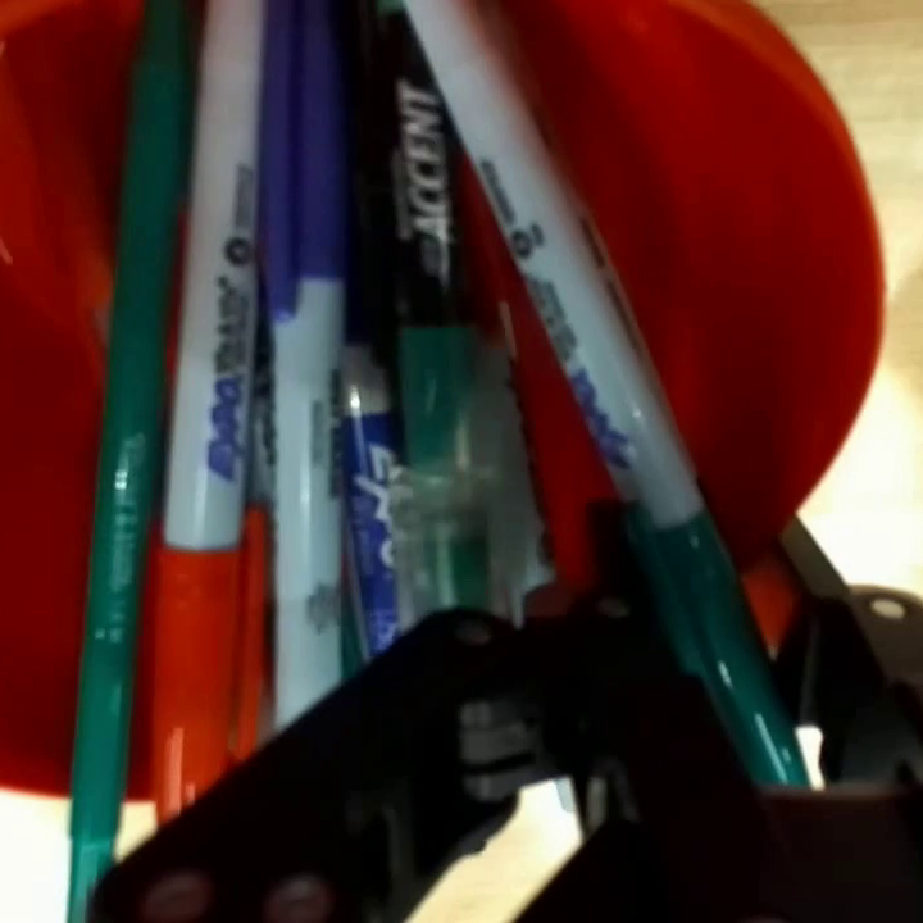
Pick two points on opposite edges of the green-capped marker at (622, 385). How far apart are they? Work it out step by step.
Physical size ≈ 1.2 cm
Edge pixels: (579, 404), (655, 372)
Size in the image = sqrt((655 - 579)^2 + (404 - 372)^2) = 82 px
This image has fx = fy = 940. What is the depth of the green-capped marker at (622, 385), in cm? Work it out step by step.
Distance from the camera = focal length * physical size / size in the image = 940 * 1.2 / 82 = 13.8 cm
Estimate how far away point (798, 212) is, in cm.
14.0
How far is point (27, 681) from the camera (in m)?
0.149
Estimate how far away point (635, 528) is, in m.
0.137
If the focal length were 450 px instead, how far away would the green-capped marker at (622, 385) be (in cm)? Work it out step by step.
Distance from the camera = focal length * physical size / size in the image = 450 * 1.2 / 82 = 6.6 cm
